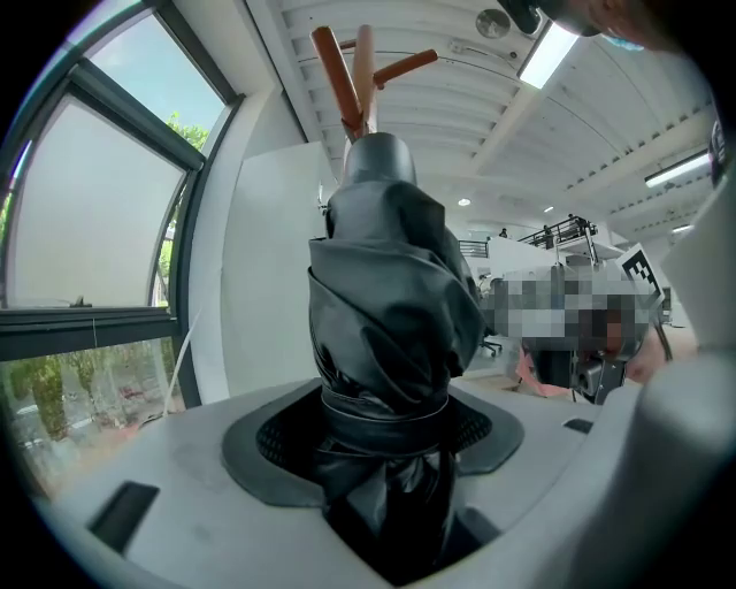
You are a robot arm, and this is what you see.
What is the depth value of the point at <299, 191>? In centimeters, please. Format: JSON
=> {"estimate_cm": 59.0}
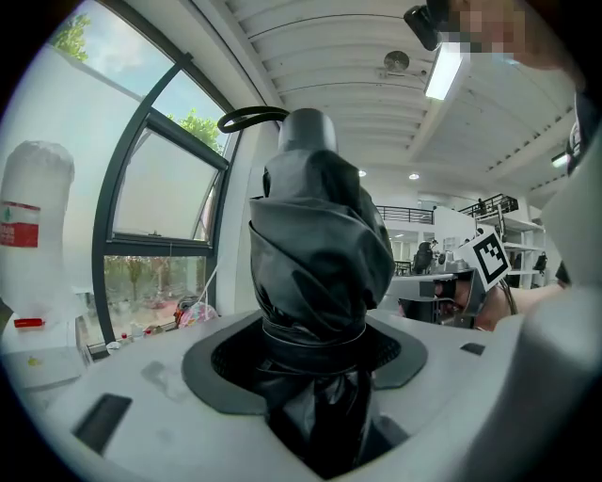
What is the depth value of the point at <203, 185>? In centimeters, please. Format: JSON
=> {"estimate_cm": 114.0}
